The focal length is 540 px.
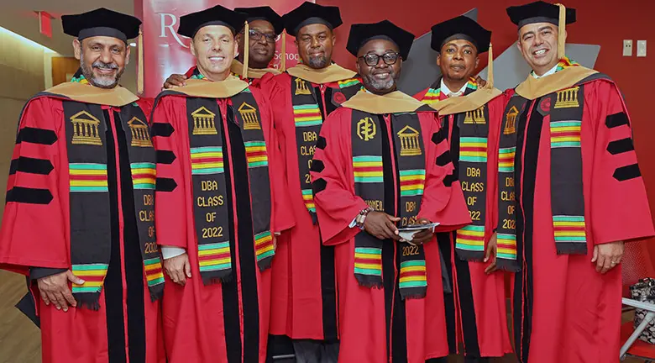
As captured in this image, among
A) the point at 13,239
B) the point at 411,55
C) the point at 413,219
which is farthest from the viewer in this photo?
the point at 411,55

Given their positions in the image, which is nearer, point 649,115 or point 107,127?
point 107,127

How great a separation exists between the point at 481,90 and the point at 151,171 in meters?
1.99

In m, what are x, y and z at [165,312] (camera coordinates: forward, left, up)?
(2.89, 0.86, -0.70)

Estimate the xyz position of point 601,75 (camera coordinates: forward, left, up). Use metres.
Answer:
(2.80, -1.42, 0.55)

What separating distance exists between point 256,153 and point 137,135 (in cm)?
63

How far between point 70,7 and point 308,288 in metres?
5.58

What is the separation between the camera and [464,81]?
3398 mm

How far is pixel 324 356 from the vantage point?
3.59 m

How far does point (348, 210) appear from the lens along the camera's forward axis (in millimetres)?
2838

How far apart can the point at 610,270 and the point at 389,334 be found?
3.92 ft

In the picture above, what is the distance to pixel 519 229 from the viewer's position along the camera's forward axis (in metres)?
3.01

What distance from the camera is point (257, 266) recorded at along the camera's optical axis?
2.98m

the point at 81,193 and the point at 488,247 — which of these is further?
the point at 488,247

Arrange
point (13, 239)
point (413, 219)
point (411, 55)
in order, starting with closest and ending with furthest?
point (13, 239), point (413, 219), point (411, 55)

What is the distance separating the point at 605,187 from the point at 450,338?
4.11 ft

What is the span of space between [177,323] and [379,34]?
1.89 meters

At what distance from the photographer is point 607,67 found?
4.80 m

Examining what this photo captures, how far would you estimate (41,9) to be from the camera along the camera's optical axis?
725cm

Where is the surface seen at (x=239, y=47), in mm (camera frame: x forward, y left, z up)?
(3750, 607, 927)

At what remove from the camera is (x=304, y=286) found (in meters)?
3.48

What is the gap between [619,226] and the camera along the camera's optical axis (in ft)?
8.82
